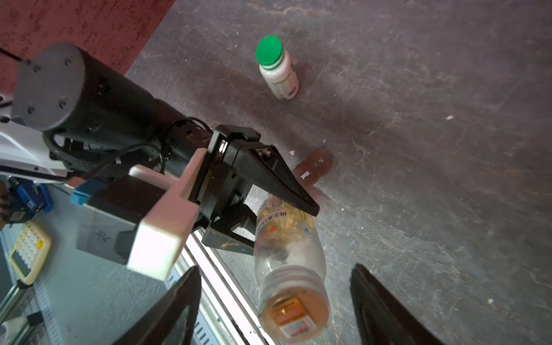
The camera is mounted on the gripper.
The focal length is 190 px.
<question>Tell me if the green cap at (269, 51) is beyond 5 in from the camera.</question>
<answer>yes</answer>
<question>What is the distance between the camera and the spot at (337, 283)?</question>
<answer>30.8 cm</answer>
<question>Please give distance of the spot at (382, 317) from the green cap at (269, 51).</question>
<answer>29.4 cm</answer>
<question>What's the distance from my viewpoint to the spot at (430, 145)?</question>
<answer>29.1 cm</answer>
